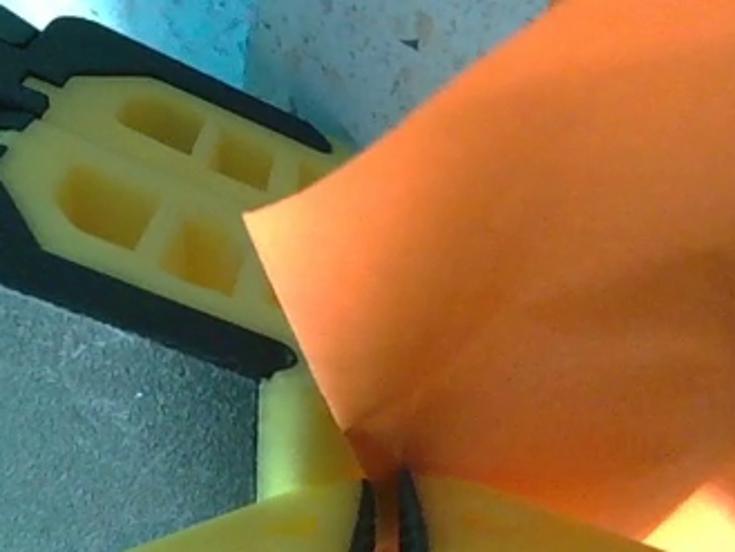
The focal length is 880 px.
The spot at (x=628, y=77) — depth?
~7.3 centimetres

how far away is the spot at (x=351, y=200) from the camera in this shot
~8.0 centimetres

What's the camera depth reading for the spot at (x=383, y=512)?
~9.4 centimetres

For this image, determine the depth of the spot at (x=302, y=537).
~7.6 centimetres

what's the real distance the spot at (x=188, y=325) to the spot at (x=383, y=512)
~3.0 centimetres

How far away from the viewer does the spot at (x=110, y=325) sit?
~7.6 centimetres

Estimate the distance from the camera to the spot at (x=253, y=305).
~8.6 centimetres

